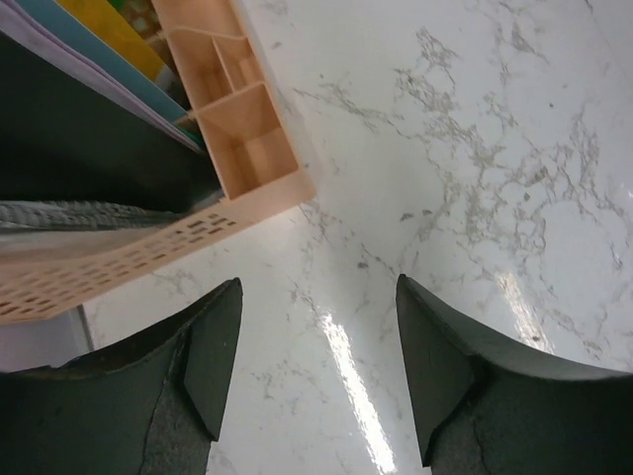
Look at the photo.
Input: What distance is the spot at pixel (344,228) from the camera at? Tell me briefly.
Output: Maybe 14.9 in.
Input: Is the spot at pixel (34,72) nearer to the point the photo was taken from than the spot at pixel (49,328)? Return a boolean.
Output: true
Input: What's the distance to the spot at pixel (330,225) from the camera position? Tell me briefly.
Output: Close to 15.0 in.
Input: How much distance separates the camera from the spot at pixel (391,34)? Tell me briefly.
Output: About 15.5 in.
Input: How far does the spot at pixel (546,137) lie from the point of view of this shot? Answer in a sentence.
Output: It's 14.3 in away.
